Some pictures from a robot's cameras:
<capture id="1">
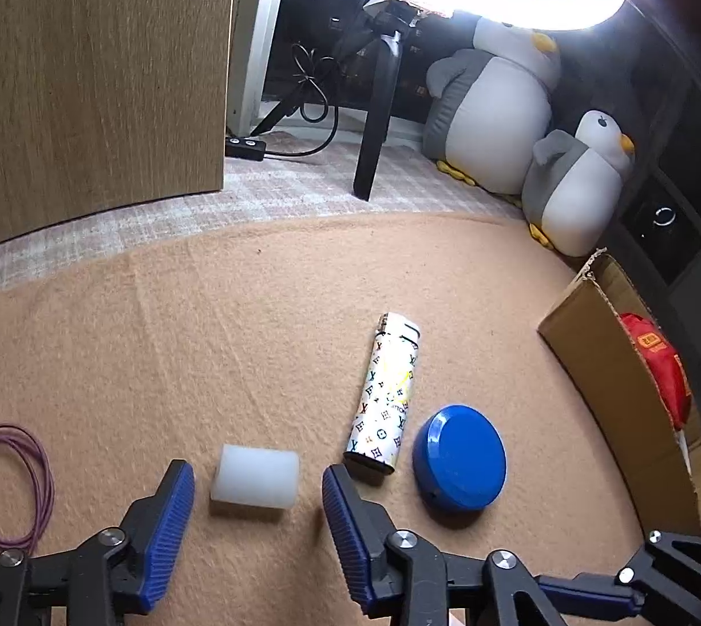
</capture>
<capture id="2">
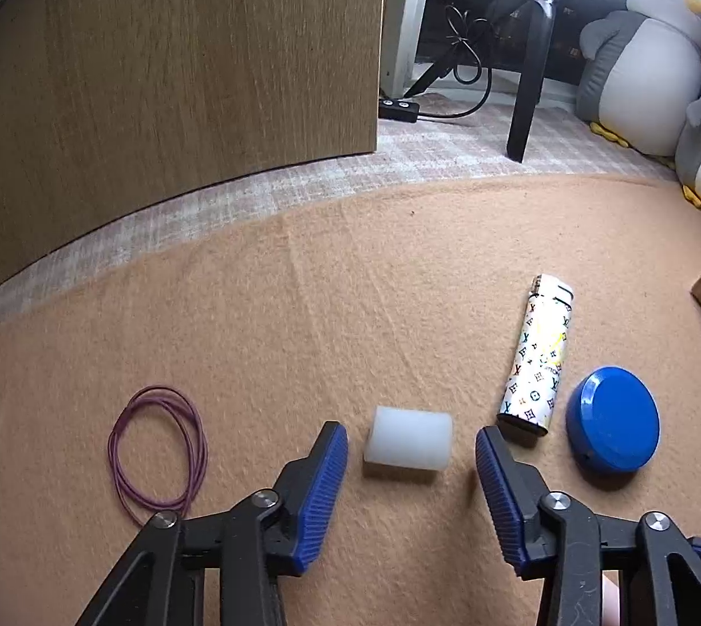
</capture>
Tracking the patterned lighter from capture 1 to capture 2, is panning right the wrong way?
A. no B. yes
A
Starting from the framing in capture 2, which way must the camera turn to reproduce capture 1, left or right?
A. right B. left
A
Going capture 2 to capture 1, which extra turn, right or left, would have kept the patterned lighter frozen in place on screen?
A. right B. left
B
